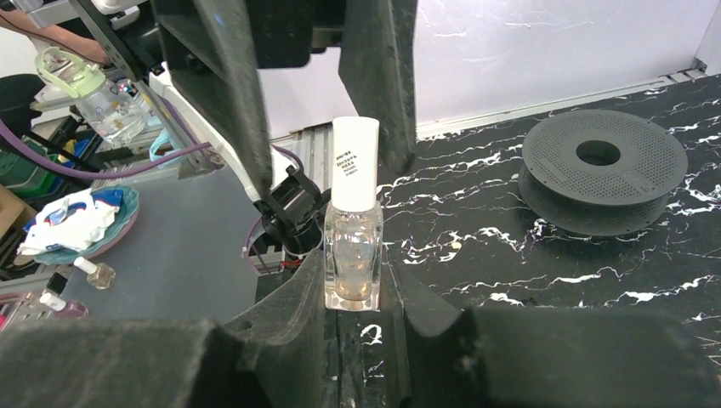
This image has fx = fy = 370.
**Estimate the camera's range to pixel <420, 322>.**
0.07 metres

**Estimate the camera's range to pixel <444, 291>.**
0.50 metres

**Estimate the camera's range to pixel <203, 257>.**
0.63 metres

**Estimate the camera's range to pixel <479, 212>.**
0.57 metres

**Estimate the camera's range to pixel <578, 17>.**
0.67 metres

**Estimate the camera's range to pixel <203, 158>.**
0.81 metres

